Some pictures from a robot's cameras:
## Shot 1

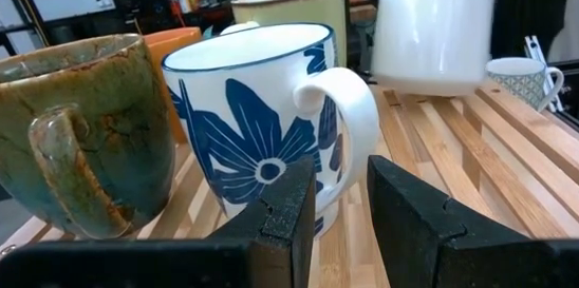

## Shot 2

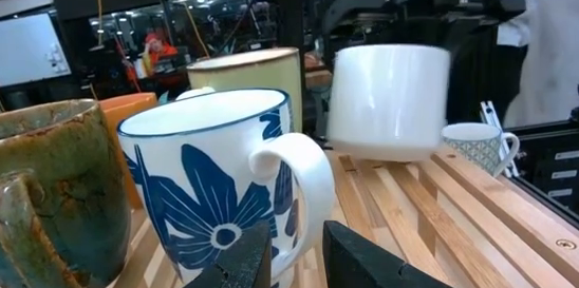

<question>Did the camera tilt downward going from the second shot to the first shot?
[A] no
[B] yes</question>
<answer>[B]</answer>
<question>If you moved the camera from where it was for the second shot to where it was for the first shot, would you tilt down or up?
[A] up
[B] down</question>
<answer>[B]</answer>
